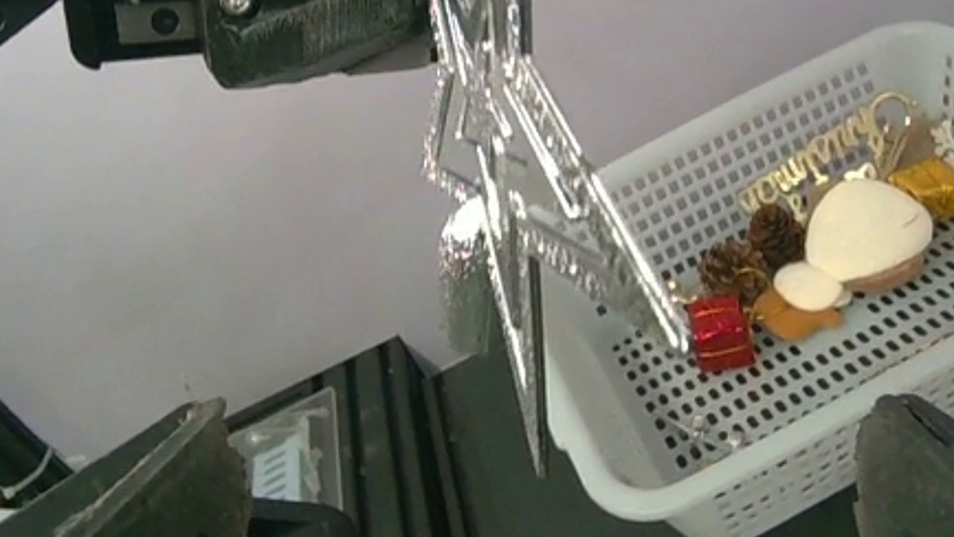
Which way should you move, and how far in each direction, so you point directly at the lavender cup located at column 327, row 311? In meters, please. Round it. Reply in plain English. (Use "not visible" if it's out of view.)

not visible

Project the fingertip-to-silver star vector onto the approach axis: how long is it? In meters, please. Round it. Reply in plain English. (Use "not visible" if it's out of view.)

About 0.01 meters along the axis.

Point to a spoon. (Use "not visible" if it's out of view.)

not visible

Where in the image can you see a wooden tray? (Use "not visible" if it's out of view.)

not visible

